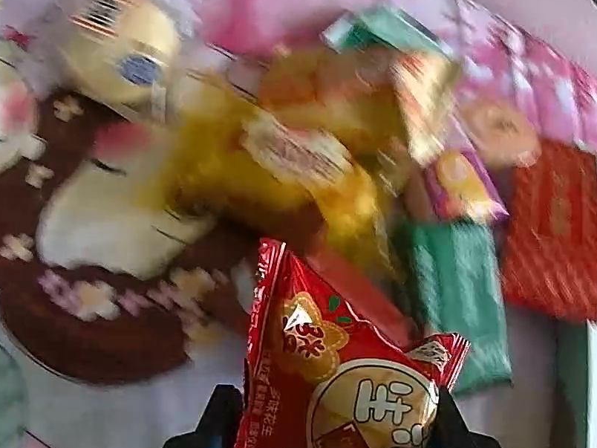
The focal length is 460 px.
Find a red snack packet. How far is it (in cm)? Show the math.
Pixel: (338, 411)
Edges: (246, 389), (433, 415)
Apparent size = √((433 - 246)² + (415 - 389)²) = 189 px
Real size ≈ 4.4 cm
Distance from the camera = focal length × real size / apparent size = 460 × 4.4 / 189 = 10.7 cm
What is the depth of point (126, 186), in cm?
18.6
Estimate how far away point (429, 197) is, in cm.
20.5
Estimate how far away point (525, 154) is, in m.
0.227
